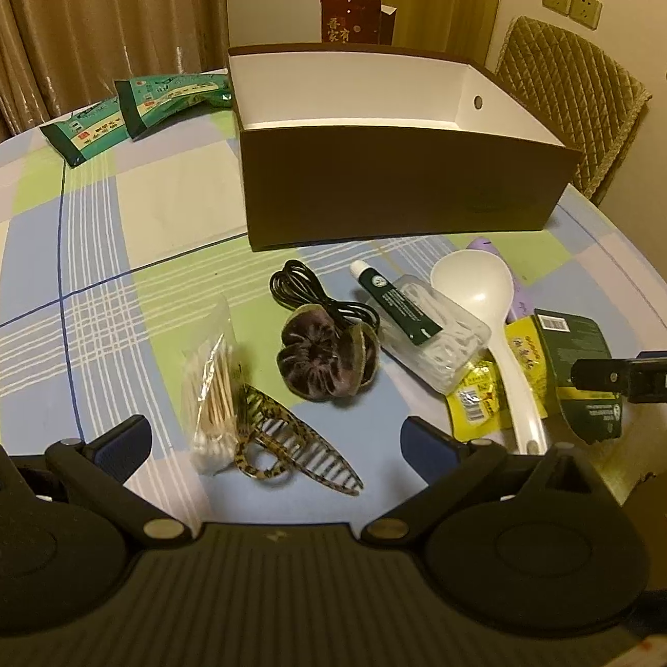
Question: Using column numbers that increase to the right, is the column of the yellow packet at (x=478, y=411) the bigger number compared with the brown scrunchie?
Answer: Yes.

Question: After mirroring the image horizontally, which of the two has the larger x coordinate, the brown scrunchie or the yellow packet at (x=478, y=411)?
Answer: The brown scrunchie.

